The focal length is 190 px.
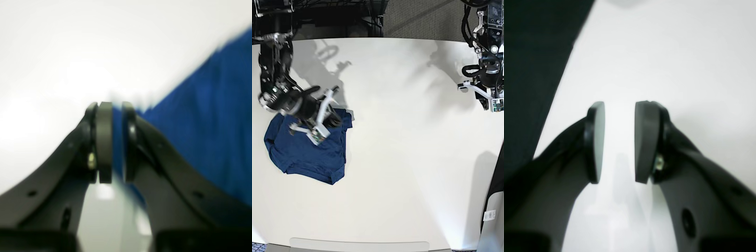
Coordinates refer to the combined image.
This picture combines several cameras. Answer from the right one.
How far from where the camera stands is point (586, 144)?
0.279ft

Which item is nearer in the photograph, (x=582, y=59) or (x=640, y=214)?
(x=640, y=214)

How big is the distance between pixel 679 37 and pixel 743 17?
67 mm

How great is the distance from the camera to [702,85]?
191mm

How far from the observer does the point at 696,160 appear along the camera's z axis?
71mm

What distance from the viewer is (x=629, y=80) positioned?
21.6cm

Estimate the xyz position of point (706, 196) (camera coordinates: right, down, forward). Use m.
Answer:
(0.025, 0.023, 0.061)

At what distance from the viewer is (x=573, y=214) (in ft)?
0.61

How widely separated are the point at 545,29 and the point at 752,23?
27.3 cm

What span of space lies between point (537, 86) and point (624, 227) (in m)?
0.20

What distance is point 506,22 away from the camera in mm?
322

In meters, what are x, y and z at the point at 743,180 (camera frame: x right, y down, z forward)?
(0.093, 0.045, 0.156)

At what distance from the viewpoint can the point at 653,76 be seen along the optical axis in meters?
0.21

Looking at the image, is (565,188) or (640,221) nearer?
(565,188)

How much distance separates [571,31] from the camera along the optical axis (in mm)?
271

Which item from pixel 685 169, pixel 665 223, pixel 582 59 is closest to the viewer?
pixel 685 169

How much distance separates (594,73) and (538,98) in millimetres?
80

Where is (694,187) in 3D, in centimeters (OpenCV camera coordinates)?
(2.3, 2.2, 6.8)

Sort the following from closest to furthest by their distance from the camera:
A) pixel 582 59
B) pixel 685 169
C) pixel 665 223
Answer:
pixel 685 169, pixel 665 223, pixel 582 59

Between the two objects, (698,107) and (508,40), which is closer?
(698,107)

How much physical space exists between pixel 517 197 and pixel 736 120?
175 millimetres

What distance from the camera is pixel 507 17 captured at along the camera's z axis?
0.33 m

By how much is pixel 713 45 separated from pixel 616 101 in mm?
117
